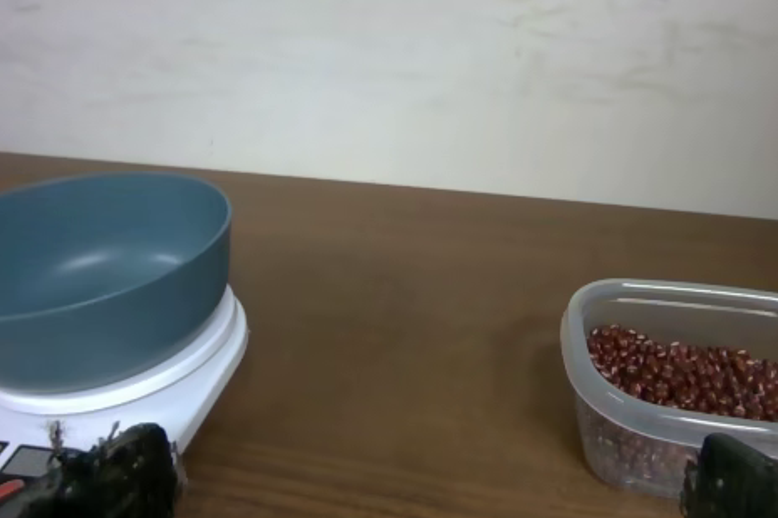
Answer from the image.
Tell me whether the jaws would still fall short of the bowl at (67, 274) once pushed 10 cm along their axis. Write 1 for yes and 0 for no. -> 1
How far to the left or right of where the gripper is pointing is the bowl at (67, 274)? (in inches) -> Estimate: 9.7 in left.
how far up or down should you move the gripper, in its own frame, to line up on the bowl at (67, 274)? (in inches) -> Move 3.5 in down.
